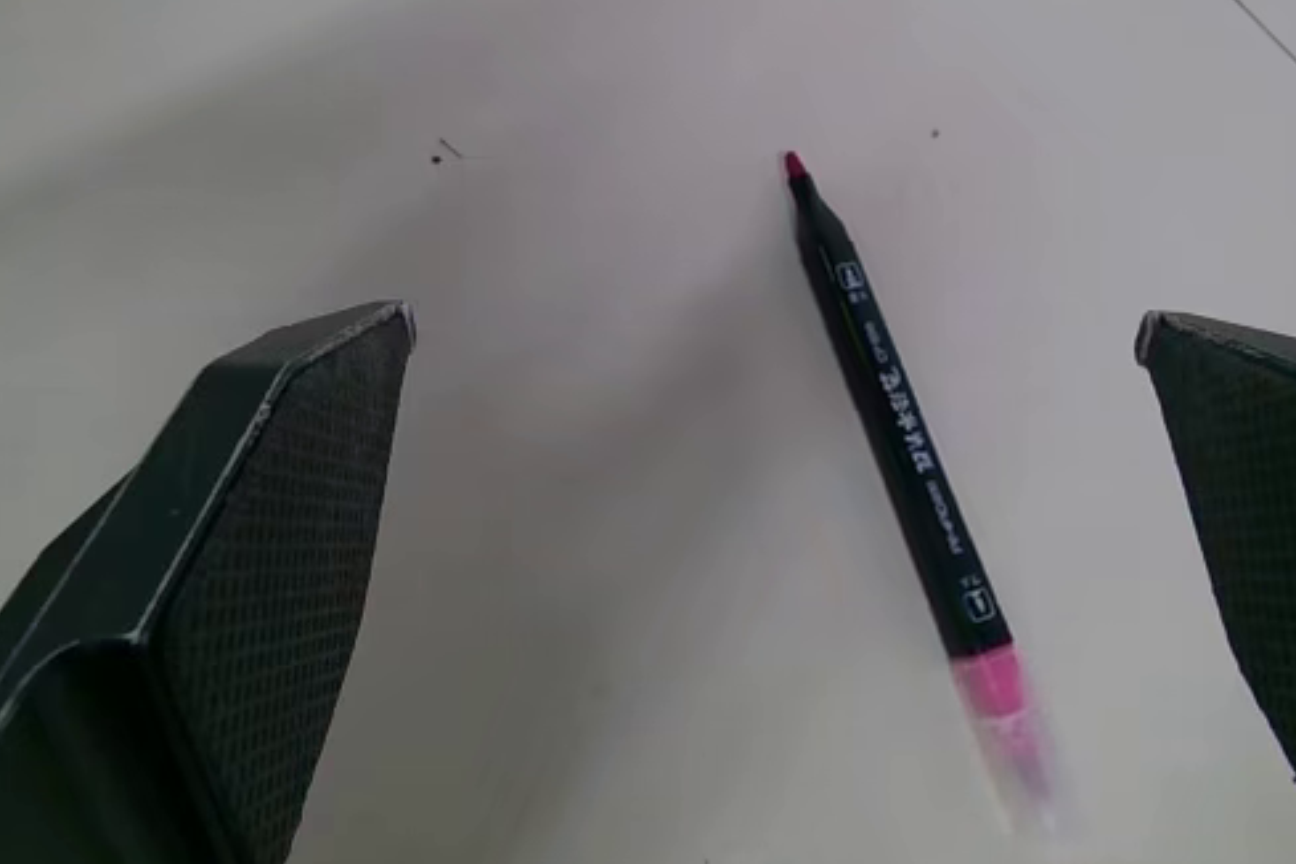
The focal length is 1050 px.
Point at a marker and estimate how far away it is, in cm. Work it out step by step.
Pixel: (968, 616)
Opposite edges: (799, 160), (1045, 824)
Span in the image = √((1045 - 799)² + (824 - 160)²) = 708 px
True span ≈ 14.0 cm
Depth = focal length · true span / span in the image = 1050 · 14.0 / 708 = 20.8 cm
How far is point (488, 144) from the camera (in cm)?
21.6
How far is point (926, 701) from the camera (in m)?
0.196
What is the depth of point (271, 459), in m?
0.070
